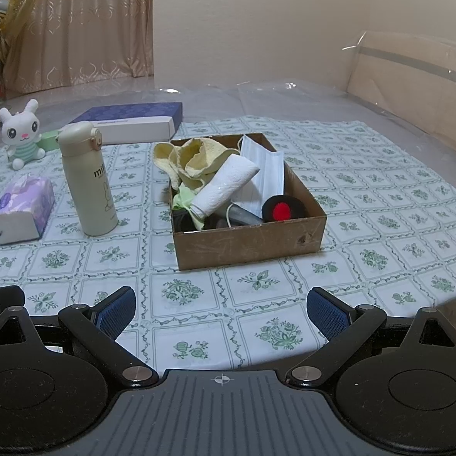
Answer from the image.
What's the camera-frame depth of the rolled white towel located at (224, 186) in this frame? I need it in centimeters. 41.4 cm, roughly.
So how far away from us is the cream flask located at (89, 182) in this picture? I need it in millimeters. Approximately 399 mm.
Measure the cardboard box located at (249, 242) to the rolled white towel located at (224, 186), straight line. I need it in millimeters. 91 mm
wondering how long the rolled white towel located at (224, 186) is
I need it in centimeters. Around 11.7 cm long.
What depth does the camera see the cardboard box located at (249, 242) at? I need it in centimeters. Around 37.8 cm.
